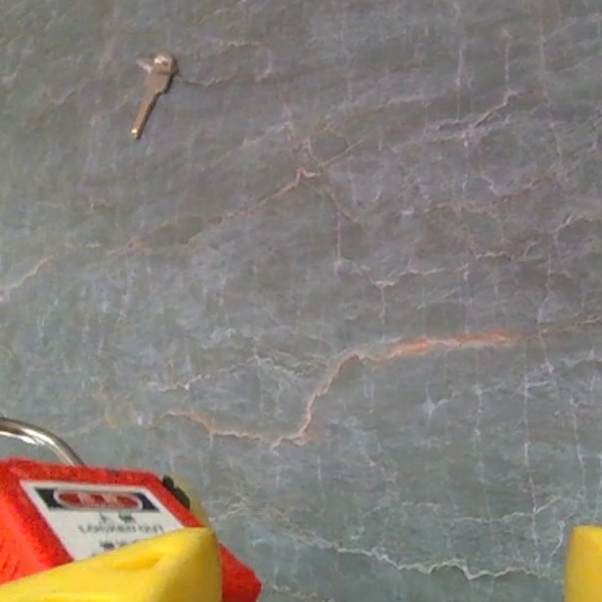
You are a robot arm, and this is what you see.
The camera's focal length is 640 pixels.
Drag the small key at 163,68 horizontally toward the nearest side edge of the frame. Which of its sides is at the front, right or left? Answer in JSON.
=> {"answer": "left"}
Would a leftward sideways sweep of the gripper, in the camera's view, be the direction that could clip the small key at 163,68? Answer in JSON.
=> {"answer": "yes"}
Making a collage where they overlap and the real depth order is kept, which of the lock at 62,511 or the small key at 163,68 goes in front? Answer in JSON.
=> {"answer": "the lock"}
